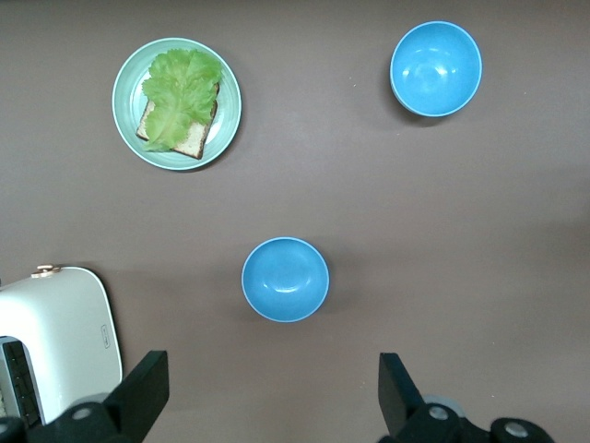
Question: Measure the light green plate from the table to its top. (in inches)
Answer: The light green plate rises 0.7 in from the table.

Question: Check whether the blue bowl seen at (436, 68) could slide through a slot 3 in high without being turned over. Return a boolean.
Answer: True

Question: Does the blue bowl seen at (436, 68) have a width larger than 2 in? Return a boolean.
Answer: True

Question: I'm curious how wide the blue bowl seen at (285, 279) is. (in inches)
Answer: From the image, the width of the blue bowl seen at (285, 279) is estimated at 5.3 in.

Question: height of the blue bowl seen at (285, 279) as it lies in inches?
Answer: The blue bowl seen at (285, 279) rises 1.7 in from the table.

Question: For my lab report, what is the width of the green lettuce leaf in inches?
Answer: The real width of the green lettuce leaf is roughly 3.7 in.

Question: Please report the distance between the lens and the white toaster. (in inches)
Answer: The white toaster is at a depth of 18.6 in.

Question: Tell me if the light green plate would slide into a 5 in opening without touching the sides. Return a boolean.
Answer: False

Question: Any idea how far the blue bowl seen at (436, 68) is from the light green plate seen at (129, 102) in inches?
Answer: Going straight from the blue bowl seen at (436, 68) to the light green plate seen at (129, 102) covers 19.0 in.

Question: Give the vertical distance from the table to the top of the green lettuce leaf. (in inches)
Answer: The top of the green lettuce leaf is 1.4 in above the table.

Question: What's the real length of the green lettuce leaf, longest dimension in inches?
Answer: The actual length of the green lettuce leaf is close to 5.5 in.

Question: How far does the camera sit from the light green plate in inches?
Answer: In camera coordinates, the light green plate has a depth of 21.9 in.

